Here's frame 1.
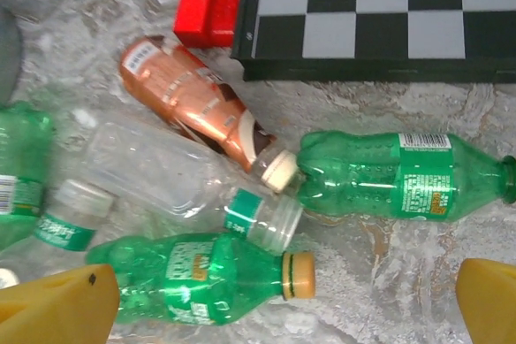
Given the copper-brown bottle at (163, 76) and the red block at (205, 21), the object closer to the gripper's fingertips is the copper-brown bottle.
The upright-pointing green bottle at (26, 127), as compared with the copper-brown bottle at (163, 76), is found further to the left in the image.
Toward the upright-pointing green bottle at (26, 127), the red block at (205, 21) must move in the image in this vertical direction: down.
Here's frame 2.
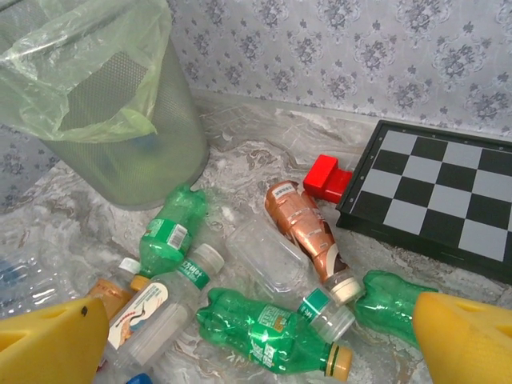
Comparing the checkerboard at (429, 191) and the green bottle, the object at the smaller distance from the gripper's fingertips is the green bottle.
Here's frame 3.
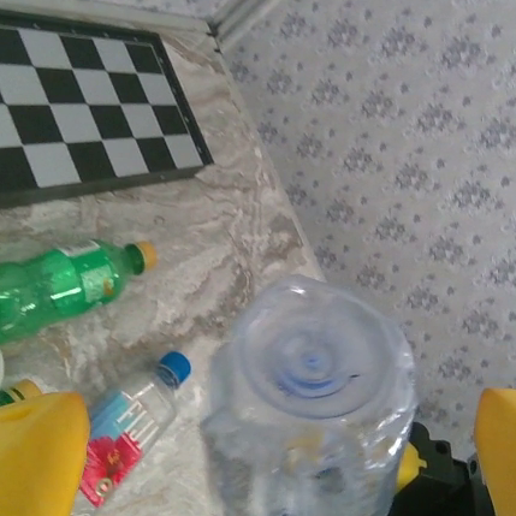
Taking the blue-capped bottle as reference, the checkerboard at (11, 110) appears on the left side in the photo.
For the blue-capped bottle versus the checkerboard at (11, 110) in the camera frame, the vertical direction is down.
